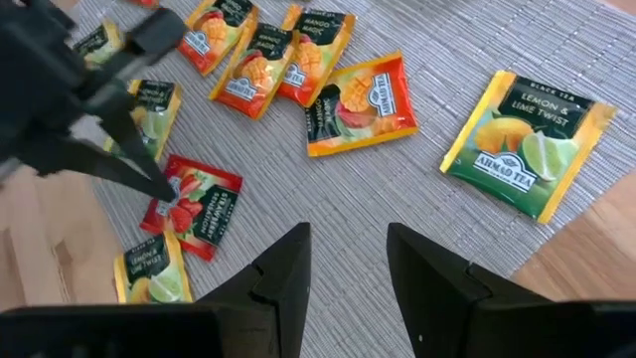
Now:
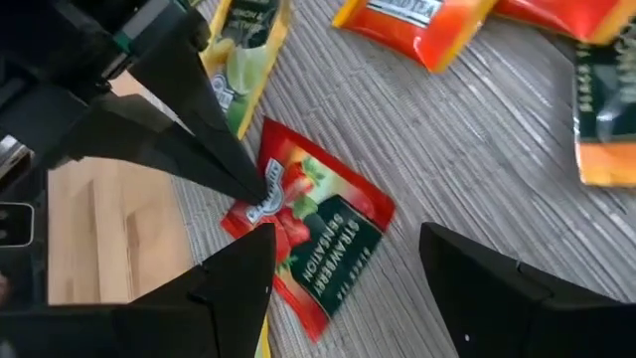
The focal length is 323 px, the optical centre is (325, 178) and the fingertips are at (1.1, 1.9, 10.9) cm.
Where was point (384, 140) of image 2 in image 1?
[237, 152]
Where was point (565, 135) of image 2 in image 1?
[305, 140]
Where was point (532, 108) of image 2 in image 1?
[294, 131]
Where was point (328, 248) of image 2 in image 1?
[212, 210]
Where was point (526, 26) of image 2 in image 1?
[288, 99]
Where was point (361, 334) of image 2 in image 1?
[233, 247]
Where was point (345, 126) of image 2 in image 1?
[217, 148]
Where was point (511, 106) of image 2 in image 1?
[287, 131]
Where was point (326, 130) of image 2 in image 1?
[207, 152]
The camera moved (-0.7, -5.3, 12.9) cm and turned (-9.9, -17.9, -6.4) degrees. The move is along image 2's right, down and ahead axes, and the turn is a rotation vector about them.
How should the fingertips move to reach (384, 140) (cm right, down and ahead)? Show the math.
Same point in image 1: (237, 152)
Lens distortion: small
With the camera's turn undone = (237, 152) rotated by (9.9, 17.9, 6.4) degrees = (346, 92)
Disparity in y = 92 − 140 = -48 px
Pixels from centre = 92 − 178 = -86 px
Depth = (focal length × move down − pixels from centre × move ahead) ÷ disparity = (323 × (-5.3) − (-86) × 12.9) ÷ (-48) = (-1711.9 − (-1109.4)) ÷ (-48) = -602.5 ÷ (-48) = 12.6 cm
Right of the camera = (x − centre x) × depth ÷ focal length = (384 − 325) × 12.6 ÷ 323 = 2.3 cm
Down from the camera = (y − centre y) × depth ÷ focal length = (140 − 178) × 12.6 ÷ 323 = -1.5 cm
Offset = (right, down, depth) − fingertips = (2.3, -1.5, 12.6) − (1.1, 1.9, 10.9) = (1.2, -3.4, 1.7) cm
Would the fingertips close on that exact spot? no
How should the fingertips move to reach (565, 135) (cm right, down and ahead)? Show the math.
Same point in image 1: (305, 140)
Lens distortion: small
With the camera's turn undone = (305, 140) rotated by (9.9, 17.9, 6.4) degrees = (417, 83)
Disparity in x = 417 − 565 = -148 px
Pixels from centre = 417 − 325 = 92 px
Depth = (focal length × move right − pixels from centre × move ahead) ÷ disparity = (323 × (-0.7) − 92 × 12.9) ÷ (-148) = (-226.1 − 1186.8) ÷ (-148) = -1412.9 ÷ (-148) = 9.5 cm
Right of the camera = (x − centre x) × depth ÷ focal length = (565 − 325) × 9.5 ÷ 323 = 7.1 cm
Down from the camera = (y − centre y) × depth ÷ focal length = (135 − 178) × 9.5 ÷ 323 = -1.3 cm
Offset = (right, down, depth) − fingertips = (7.1, -1.3, 9.5) − (1.1, 1.9, 10.9) = (6.0, -3.2, -1.4) cm
Would the fingertips close on that exact spot? no
